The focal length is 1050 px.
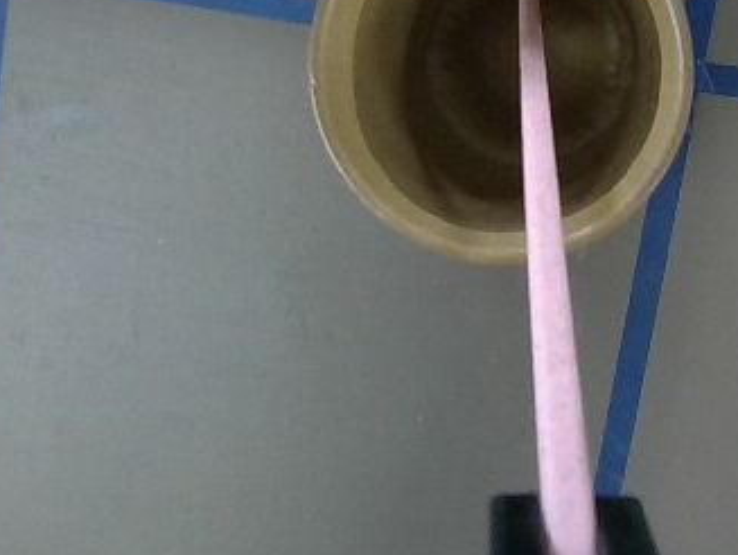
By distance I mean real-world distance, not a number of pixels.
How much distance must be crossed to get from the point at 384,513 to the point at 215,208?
0.408 feet

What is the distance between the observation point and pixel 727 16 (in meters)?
0.324

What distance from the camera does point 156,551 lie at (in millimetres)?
409

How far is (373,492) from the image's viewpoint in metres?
0.387

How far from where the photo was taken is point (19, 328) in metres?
0.400

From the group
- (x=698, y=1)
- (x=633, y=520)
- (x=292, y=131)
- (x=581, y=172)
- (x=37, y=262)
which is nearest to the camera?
(x=633, y=520)

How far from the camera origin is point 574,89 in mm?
325

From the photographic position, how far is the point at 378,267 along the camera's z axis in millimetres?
368

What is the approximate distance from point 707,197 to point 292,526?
0.623ft

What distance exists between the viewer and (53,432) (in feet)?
1.335

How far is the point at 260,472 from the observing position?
0.394 m

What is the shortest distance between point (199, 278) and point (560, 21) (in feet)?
0.512

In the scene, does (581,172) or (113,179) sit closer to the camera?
(581,172)

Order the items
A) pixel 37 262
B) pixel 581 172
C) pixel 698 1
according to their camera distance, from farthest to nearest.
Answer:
pixel 37 262, pixel 698 1, pixel 581 172

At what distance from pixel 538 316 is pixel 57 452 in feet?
0.876

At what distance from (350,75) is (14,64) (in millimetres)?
190

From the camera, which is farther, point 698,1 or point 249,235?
point 249,235

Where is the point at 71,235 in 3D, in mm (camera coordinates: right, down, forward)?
(-105, -15, 388)

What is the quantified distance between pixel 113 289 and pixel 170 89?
7.6cm

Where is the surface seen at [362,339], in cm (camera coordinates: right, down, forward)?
(-0.2, 2.2, 37.5)

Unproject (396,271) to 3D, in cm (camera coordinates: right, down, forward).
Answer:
(0.9, -0.2, 36.7)

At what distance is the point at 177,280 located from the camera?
38.4 centimetres

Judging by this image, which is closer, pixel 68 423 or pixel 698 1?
pixel 698 1
